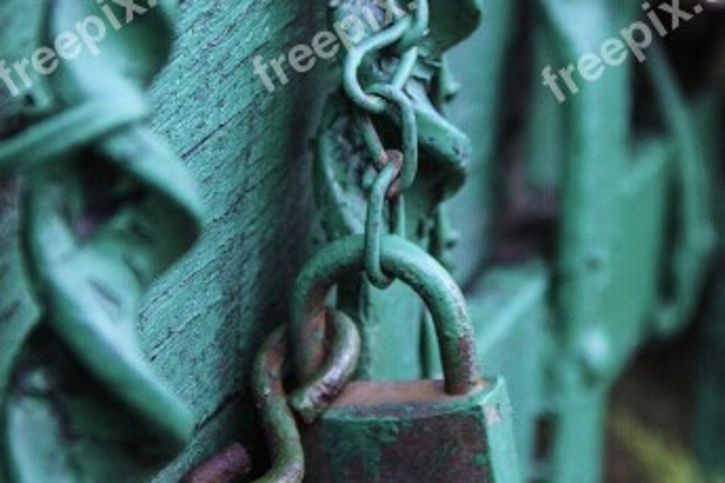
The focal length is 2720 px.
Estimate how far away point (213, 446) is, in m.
0.618
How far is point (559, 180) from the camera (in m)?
0.793
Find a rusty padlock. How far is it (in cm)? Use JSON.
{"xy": [405, 441], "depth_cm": 58.7}
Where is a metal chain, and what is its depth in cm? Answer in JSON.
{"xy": [378, 45], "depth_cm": 58.2}
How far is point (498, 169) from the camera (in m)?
0.786
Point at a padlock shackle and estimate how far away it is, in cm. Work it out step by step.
Pixel: (399, 271)
Edges: (296, 285), (473, 327)
Size in the image = √((473 − 296)² + (327 − 285)²) = 182 px
True size ≈ 3.9 cm
Distance = focal length × true size / size in the image = 2720 × 3.9 / 182 = 58.3 cm
